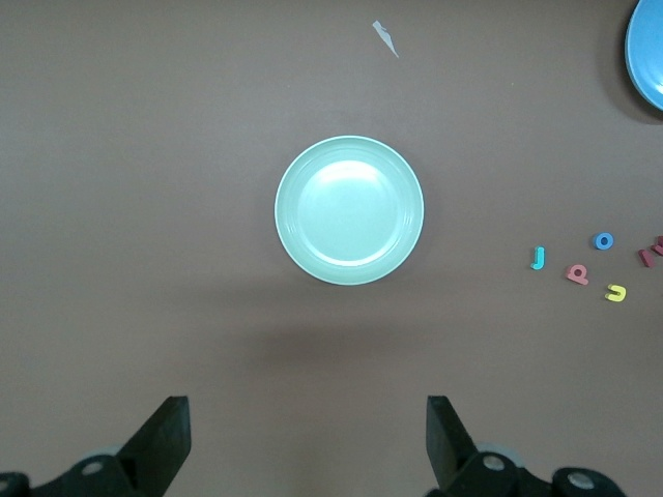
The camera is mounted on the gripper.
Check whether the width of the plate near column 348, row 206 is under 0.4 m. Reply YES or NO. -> YES
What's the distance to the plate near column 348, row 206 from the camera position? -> 0.551 m, roughly.
